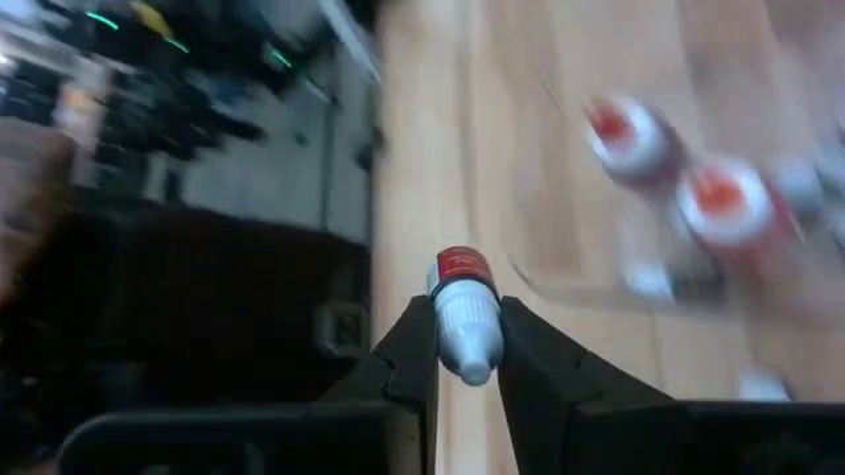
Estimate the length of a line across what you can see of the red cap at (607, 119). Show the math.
Actual size ≈ 1.5 cm
Edges: (593, 129), (622, 111)
Size in the image = sqrt((622 - 593)^2 + (129 - 111)^2) = 34 px
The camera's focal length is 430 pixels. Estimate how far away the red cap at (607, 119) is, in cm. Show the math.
Distance = focal length * actual size / size in the image = 430 * 1.5 / 34 = 19.0 cm
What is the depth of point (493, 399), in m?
0.330
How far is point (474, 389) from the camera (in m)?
0.343
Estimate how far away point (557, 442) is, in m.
0.063
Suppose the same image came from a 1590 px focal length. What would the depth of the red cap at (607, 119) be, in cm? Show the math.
Distance = focal length * actual size / size in the image = 1590 * 1.5 / 34 = 70.1 cm
